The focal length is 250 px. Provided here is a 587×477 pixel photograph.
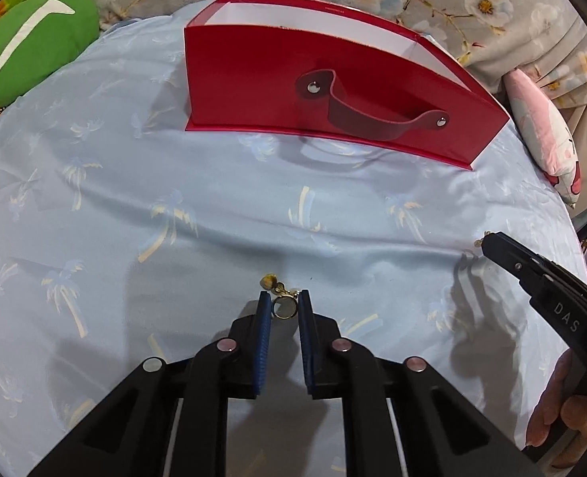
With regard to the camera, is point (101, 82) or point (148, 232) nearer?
point (148, 232)

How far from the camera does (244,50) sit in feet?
0.414

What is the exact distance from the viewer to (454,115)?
17.6 centimetres

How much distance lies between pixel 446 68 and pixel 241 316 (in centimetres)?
40.6

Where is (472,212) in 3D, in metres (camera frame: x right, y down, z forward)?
(0.185, -0.025, 0.203)

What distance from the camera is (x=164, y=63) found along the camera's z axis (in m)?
0.233

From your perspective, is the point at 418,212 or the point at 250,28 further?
the point at 418,212

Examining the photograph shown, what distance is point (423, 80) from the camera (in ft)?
0.481

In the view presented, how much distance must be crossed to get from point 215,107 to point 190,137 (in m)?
0.032

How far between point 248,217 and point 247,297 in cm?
5.0

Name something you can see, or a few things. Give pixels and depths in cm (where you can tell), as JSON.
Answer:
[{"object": "gold earring", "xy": [282, 306], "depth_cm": 12.9}, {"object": "green pillow", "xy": [32, 42]}, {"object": "red box", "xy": [267, 91], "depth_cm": 15.9}, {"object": "bed", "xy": [163, 222], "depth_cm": 13.7}]

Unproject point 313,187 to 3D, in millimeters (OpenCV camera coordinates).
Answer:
(14, -36, 172)

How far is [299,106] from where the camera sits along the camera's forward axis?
175 mm

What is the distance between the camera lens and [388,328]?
0.442 ft

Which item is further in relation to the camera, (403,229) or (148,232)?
(403,229)

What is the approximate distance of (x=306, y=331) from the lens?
8.8 centimetres

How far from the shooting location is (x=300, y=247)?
0.479 ft
